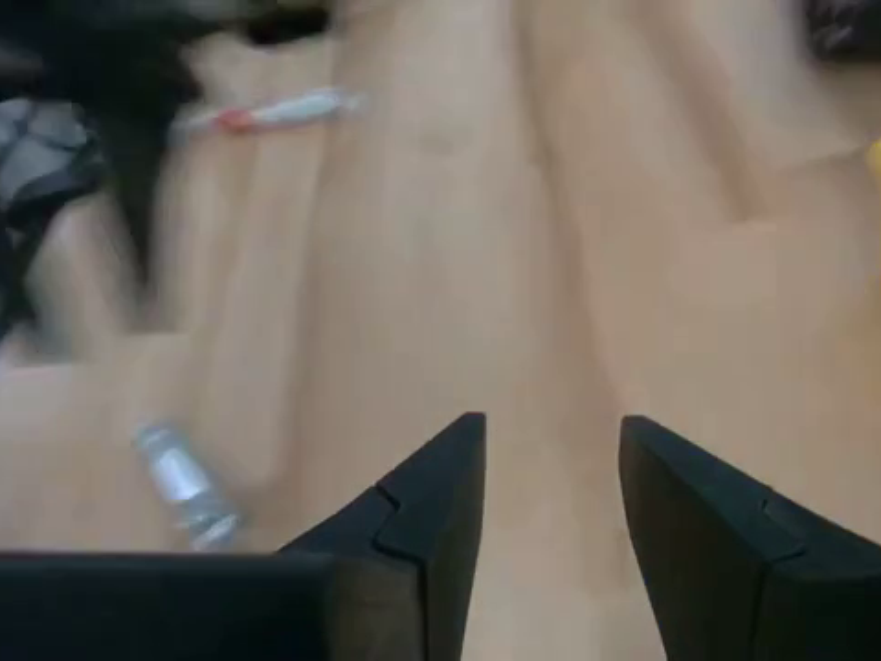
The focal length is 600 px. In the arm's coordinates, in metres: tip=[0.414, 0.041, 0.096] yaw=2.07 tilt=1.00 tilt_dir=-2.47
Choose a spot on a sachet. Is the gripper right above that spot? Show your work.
Sachet: pixel (180, 481)
Spot straight below the gripper: (624, 573)
Error right in the picture ≈ -0.175 m
Error up in the picture ≈ 0.042 m
Picture right, in the arm's axes = (cos(yaw), sin(yaw)) = (cos(2.07), sin(2.07)) = (-0.479, 0.878)
Picture up, in the arm's axes = (-sin(yaw), cos(yaw)) = (-0.878, -0.479)
Move = error right × picture right + error up × picture up = -0.175 × (-0.479, 0.878) + 0.042 × (-0.878, -0.479) = (0.047, -0.174) m
Goal = tip + move = (0.414, 0.041) + (0.047, -0.174) = (0.461, -0.133) m
Length of the move = √(0.047² + (-0.174)²) = 0.180 m
Lined up (within 0.02 m)? 0.180 ≥ 0.02, so no
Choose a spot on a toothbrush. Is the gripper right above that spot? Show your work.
Toothbrush: pixel (276, 112)
Spot straight below the gripper: (624, 573)
Error right in the picture ≈ -0.196 m
Error up in the picture ≈ 0.298 m
Picture right, in the arm's axes = (cos(yaw), sin(yaw)) = (cos(2.07), sin(2.07)) = (-0.479, 0.878)
Picture up, in the arm's axes = (-sin(yaw), cos(yaw)) = (-0.878, -0.479)
Move = error right × picture right + error up × picture up = -0.196 × (-0.479, 0.878) + 0.298 × (-0.878, -0.479) = (-0.168, -0.315) m
Goal = tip + move = (0.414, 0.041) + (-0.168, -0.315) = (0.246, -0.274) m
Length of the move = √((-0.168)² + (-0.315)²) = 0.357 m
Lined up (within 0.02 m)? 0.357 ≥ 0.02, so no
